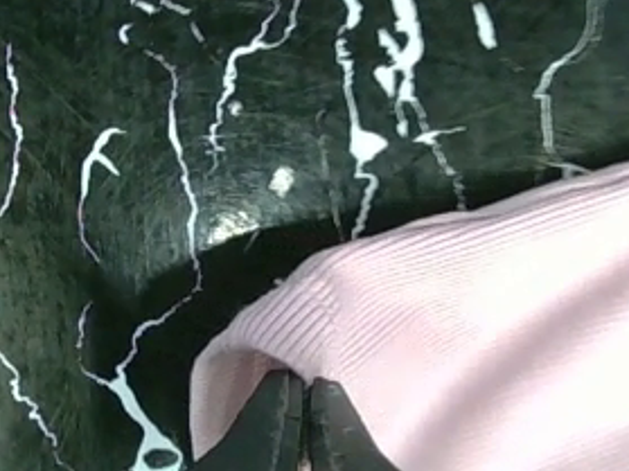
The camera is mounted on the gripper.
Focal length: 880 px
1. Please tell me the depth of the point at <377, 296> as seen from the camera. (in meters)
0.181 m.
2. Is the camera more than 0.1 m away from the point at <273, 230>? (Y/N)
Y.
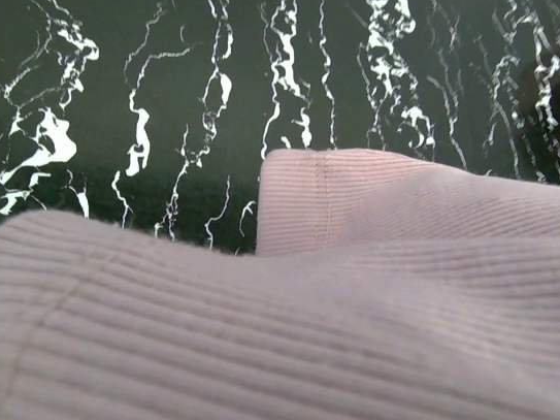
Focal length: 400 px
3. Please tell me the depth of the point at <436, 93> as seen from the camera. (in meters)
0.403 m.
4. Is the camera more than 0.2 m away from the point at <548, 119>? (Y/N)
Y.
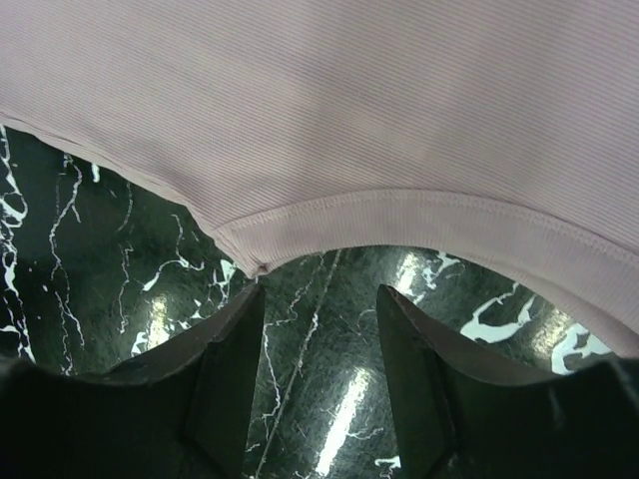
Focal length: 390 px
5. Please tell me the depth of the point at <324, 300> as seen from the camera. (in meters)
0.199 m.
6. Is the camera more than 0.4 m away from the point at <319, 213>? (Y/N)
N.
